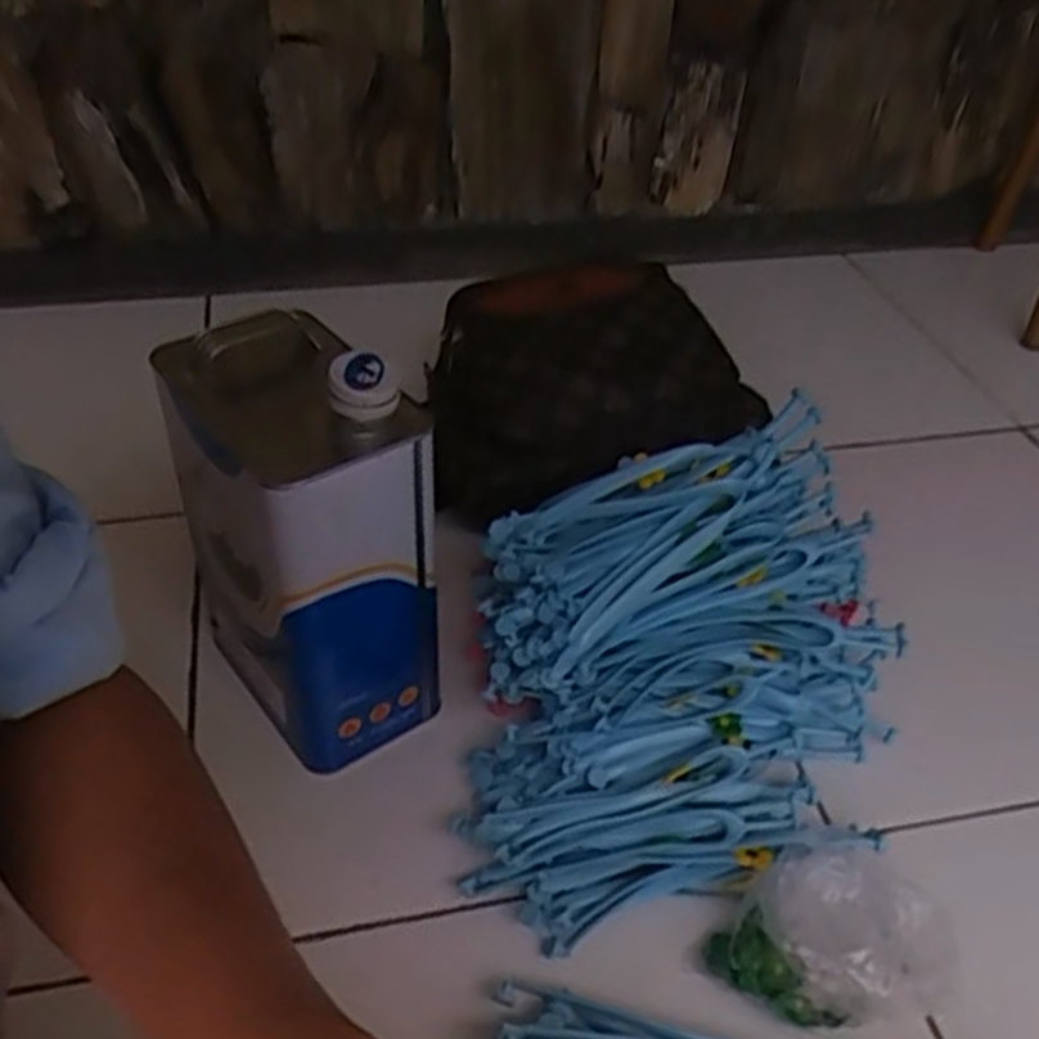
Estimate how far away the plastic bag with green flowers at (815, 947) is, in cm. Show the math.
Opposite edges: (703, 949), (956, 949)
True size: about 13.9 cm
Size in the image = 956 - 703 = 253 px
Focal length: about 990 px
Depth = focal length * true size / size in the image = 990 * 13.9 / 253 = 54.4 cm
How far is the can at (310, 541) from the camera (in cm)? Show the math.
Opposite edges: (266, 311), (366, 754)
True size: about 28.7 cm
Size in the image = sqrt((366 - 266)^2 + (754 - 311)^2) = 454 px
Depth = focal length * true size / size in the image = 990 * 28.7 / 454 = 62.6 cm
